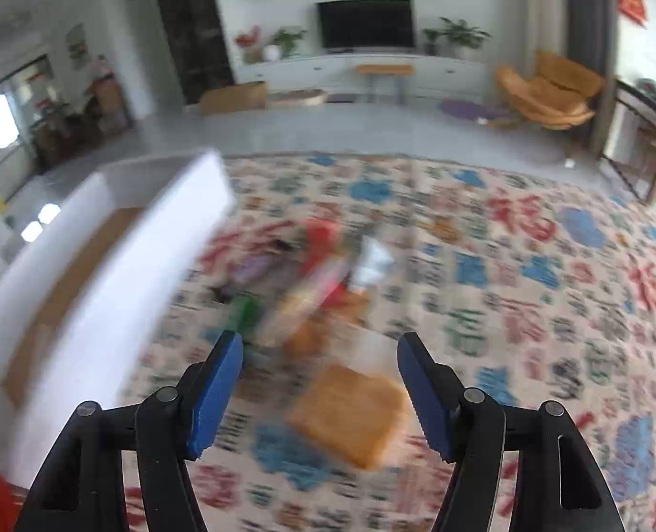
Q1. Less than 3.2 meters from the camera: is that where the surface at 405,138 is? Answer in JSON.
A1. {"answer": true}

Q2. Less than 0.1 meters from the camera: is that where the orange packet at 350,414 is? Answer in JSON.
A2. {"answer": false}

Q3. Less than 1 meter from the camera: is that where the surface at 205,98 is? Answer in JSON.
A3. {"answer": false}

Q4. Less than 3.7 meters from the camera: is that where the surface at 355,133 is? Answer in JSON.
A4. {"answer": true}

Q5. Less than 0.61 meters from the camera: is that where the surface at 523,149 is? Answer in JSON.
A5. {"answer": false}

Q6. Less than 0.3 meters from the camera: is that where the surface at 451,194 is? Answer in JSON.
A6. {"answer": false}

